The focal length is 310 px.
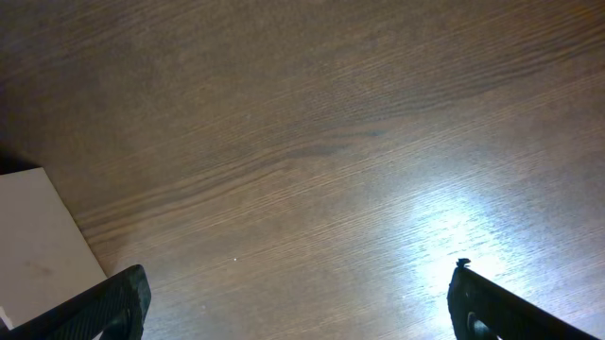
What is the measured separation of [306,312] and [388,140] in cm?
20.7

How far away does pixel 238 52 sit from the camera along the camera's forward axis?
0.949 feet

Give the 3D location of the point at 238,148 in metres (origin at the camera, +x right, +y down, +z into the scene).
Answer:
(-0.061, -0.020, 0.305)

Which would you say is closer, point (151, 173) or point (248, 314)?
point (151, 173)

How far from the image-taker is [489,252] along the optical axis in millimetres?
332

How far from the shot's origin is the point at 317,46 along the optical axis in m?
0.290

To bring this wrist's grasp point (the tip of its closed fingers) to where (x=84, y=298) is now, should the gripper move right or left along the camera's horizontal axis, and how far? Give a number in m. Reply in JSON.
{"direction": "left", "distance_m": 0.050}

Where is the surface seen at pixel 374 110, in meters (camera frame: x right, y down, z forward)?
(0.074, -0.057, 0.302)

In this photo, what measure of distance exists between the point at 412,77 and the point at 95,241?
0.364m

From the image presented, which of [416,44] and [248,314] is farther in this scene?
[248,314]

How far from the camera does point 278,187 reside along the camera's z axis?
1.027ft

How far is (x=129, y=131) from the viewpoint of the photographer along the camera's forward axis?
0.300m

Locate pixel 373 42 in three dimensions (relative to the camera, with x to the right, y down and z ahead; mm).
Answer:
(70, -121, 290)

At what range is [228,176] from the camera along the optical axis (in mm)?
310

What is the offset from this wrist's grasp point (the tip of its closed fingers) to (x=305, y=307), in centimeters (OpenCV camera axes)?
(0.7, 11.8, 24.3)

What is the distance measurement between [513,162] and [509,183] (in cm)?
2.2

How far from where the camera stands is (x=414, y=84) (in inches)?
11.74

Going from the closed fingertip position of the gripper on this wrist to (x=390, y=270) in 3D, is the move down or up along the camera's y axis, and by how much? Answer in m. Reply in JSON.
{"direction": "down", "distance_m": 0.076}

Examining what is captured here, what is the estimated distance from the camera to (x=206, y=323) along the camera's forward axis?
0.339 metres

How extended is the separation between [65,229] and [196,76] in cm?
19.9

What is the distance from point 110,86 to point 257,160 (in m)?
0.157

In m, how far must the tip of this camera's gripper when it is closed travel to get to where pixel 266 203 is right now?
0.224

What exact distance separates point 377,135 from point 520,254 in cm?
21.0

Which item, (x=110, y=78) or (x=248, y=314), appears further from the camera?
(x=248, y=314)

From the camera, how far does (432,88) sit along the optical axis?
29.9cm
